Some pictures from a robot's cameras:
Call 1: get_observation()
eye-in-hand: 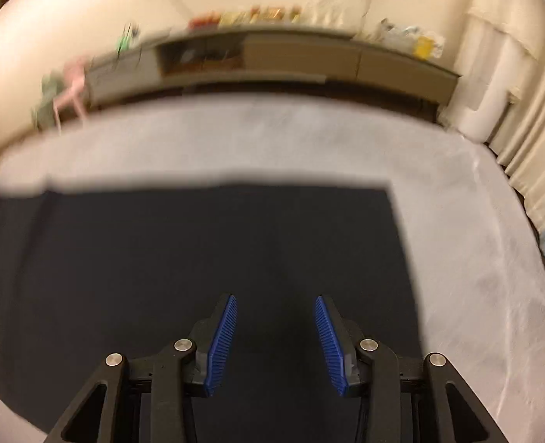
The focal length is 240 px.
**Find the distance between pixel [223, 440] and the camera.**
12.4 centimetres

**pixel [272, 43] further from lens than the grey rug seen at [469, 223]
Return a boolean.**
true

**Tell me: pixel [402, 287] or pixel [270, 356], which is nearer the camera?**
pixel [270, 356]

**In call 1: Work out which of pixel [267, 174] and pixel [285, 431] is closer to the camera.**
pixel [285, 431]

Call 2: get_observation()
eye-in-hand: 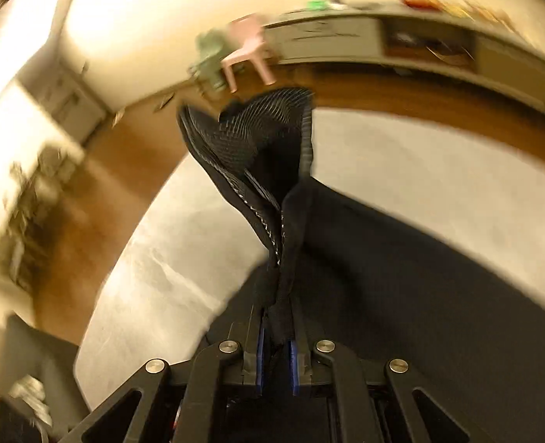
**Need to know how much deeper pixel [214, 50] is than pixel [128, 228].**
32.6 centimetres

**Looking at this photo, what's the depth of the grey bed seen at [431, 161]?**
23.0 centimetres

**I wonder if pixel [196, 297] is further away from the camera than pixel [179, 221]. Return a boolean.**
false

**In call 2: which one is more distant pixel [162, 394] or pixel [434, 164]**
pixel [434, 164]

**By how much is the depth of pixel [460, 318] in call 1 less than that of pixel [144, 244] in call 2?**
16.8 centimetres

